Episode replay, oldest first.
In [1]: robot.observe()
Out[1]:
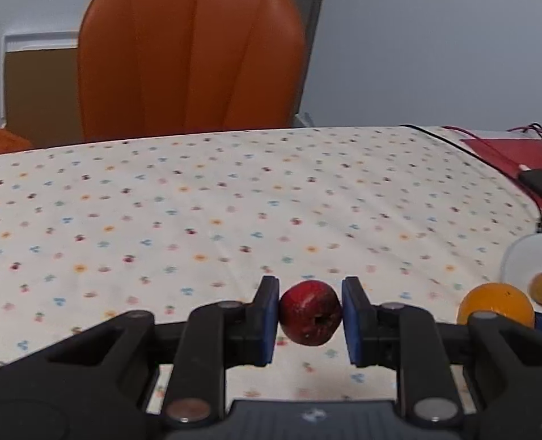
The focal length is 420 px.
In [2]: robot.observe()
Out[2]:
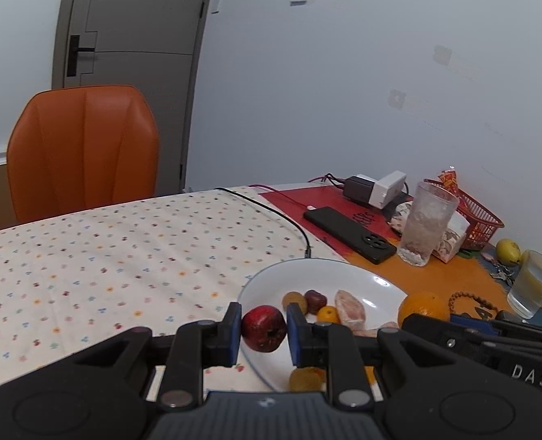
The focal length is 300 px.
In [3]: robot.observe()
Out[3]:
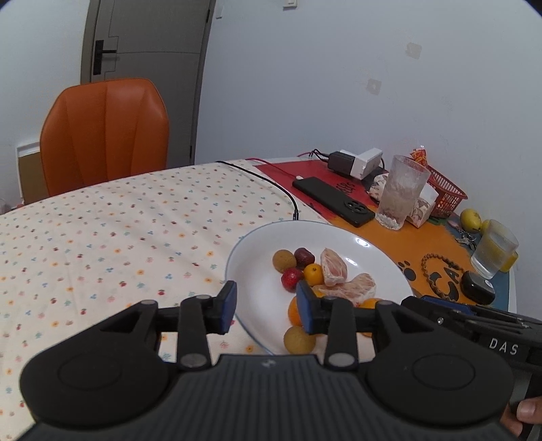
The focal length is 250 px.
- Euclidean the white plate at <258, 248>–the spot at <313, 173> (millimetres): 367
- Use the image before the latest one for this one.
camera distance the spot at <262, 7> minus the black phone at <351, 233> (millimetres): 673
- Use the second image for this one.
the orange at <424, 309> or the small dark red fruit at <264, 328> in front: small dark red fruit
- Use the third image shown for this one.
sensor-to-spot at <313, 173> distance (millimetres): 595
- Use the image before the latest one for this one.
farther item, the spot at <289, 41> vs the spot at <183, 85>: spot at <183, 85>
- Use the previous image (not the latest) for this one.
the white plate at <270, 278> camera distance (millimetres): 315
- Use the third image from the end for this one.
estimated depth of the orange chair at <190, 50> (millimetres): 873
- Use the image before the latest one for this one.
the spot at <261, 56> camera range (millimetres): 1248
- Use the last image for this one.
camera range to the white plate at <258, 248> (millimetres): 285
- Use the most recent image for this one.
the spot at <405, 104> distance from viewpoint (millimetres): 658
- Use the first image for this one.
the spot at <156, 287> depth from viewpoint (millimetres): 283
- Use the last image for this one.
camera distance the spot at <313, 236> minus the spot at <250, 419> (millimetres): 281
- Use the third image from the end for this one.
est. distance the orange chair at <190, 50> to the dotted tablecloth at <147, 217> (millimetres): 654
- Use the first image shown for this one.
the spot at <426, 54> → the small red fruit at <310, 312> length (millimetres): 1316
